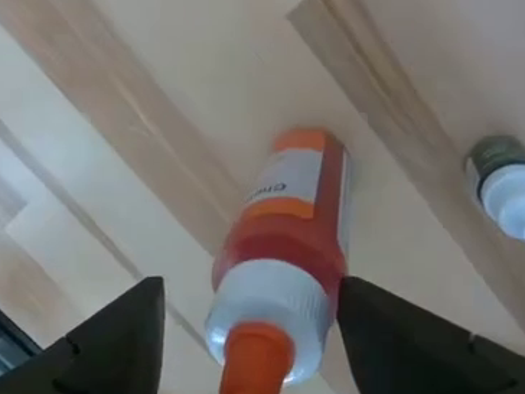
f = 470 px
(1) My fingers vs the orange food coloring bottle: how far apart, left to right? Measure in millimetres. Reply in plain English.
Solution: Best guess: 5 mm right.
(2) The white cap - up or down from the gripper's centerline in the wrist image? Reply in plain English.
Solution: It's up.
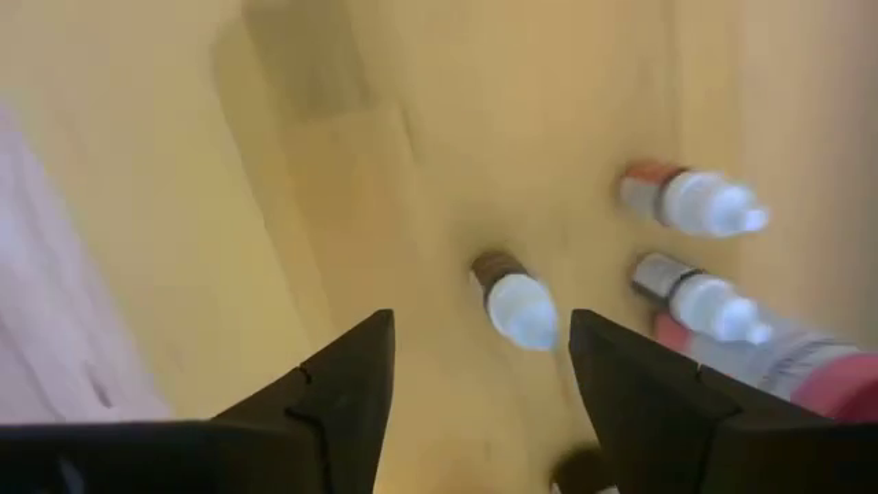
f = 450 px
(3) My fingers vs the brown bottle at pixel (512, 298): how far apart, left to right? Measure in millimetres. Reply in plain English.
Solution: Best guess: 9 mm right.
